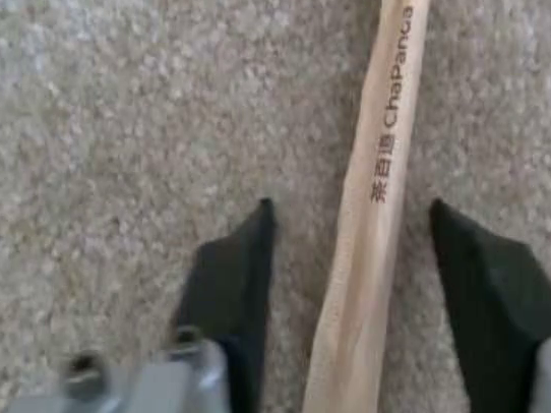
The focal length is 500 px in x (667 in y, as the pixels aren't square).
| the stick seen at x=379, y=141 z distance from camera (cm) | 12.7 |
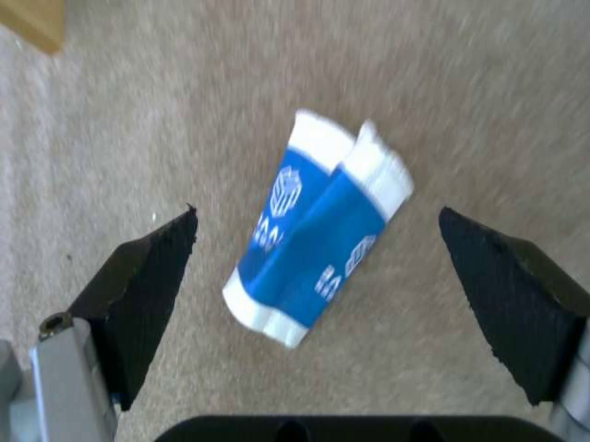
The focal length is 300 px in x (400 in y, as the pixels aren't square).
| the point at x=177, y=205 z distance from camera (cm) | 24.1 |
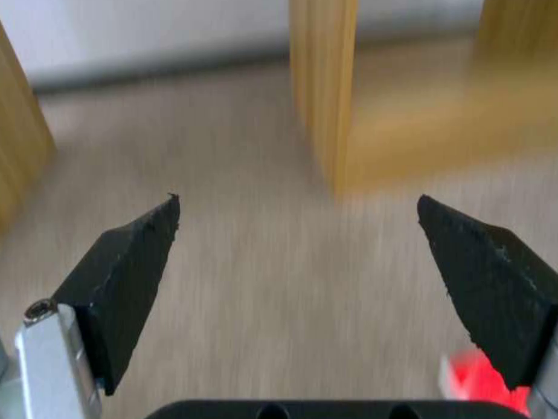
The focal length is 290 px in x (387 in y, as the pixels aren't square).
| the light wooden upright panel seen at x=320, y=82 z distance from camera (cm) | 41.3 |
